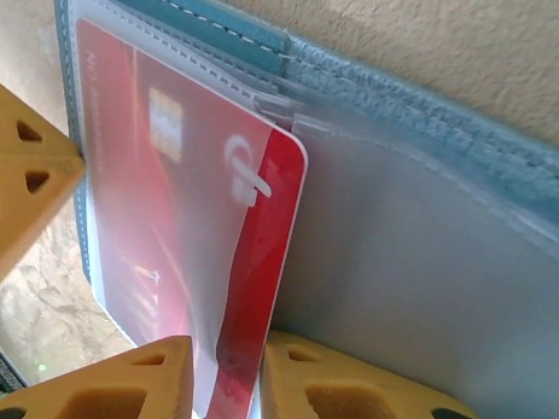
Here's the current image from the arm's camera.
to reach the wallet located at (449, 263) the gripper should move how much each direction in its frame
(1) left 2.8 centimeters, then down 3.6 centimeters, then back 1.8 centimeters
(2) right 2.8 centimeters, then down 3.6 centimeters, then back 1.8 centimeters
(3) left 2.8 centimeters, then up 3.6 centimeters, then back 1.8 centimeters
(4) right 2.8 centimeters, then up 3.6 centimeters, then back 1.8 centimeters
4
which way in the cam pic up or down so the jaws face the red credit card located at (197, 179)
(1) up
(2) down
1
what's the side-to-side gap from the fingers to the red credit card
Left 0.6 centimeters.
